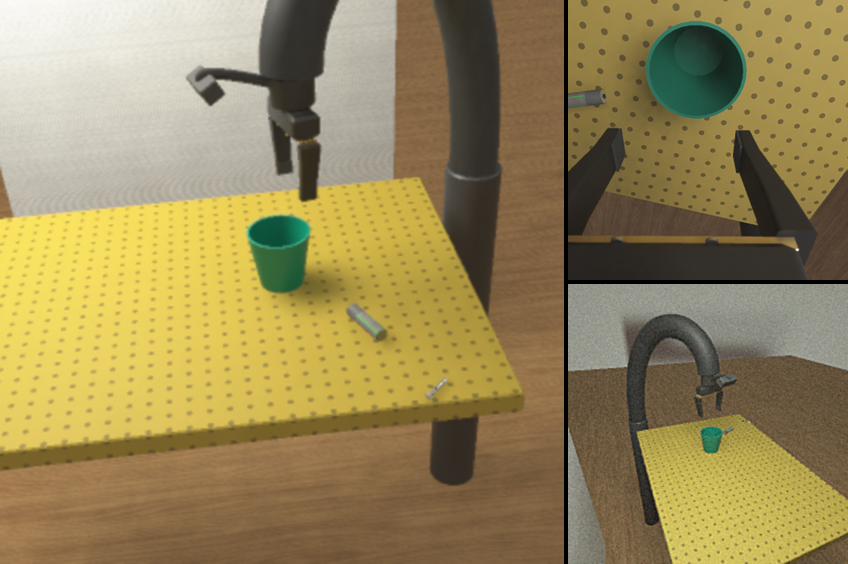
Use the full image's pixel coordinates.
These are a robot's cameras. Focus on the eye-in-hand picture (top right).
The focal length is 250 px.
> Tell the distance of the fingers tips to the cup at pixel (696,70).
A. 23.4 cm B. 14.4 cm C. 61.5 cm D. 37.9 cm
B
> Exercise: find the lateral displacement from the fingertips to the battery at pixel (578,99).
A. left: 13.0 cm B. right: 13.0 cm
A
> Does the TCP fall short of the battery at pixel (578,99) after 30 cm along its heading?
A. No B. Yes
A
